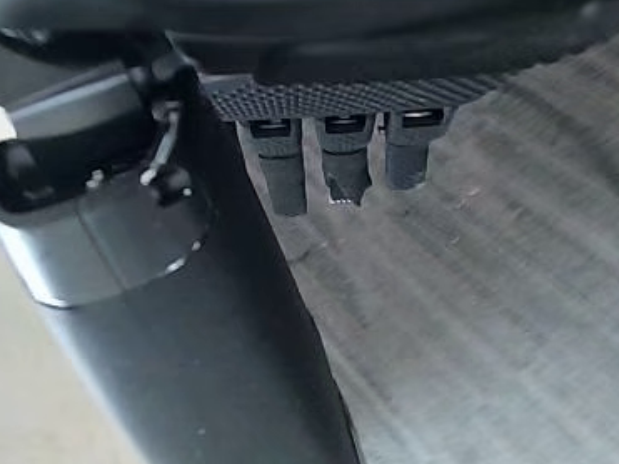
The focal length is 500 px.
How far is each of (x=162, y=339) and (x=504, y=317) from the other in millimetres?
629

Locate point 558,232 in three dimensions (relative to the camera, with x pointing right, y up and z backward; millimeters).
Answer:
(291, -2, -610)

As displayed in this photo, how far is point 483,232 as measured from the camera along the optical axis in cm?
66.1

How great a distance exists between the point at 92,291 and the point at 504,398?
652 mm

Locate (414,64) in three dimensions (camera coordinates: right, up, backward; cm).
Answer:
(1.3, 2.1, -6.5)

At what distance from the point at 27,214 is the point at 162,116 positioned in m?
0.021

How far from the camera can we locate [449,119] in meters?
0.110

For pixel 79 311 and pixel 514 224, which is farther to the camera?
pixel 514 224

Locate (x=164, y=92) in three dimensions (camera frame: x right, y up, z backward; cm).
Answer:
(-1.9, 1.8, -6.5)

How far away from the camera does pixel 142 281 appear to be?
0.219 ft

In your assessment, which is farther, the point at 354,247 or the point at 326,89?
the point at 354,247

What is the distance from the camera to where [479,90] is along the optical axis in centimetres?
8.3

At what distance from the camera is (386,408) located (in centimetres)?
72.1

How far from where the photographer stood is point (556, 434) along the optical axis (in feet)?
1.942

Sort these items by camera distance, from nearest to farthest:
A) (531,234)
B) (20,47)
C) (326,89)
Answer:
1. (20,47)
2. (326,89)
3. (531,234)

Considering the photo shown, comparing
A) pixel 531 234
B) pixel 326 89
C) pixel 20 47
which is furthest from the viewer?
pixel 531 234

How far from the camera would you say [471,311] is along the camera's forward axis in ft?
2.169

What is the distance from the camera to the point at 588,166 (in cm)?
59.7

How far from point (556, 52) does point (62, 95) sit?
0.201 feet

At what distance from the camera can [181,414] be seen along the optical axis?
0.258ft

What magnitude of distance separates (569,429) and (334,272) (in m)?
0.368

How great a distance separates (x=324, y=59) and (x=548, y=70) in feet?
2.168

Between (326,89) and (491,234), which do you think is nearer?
(326,89)
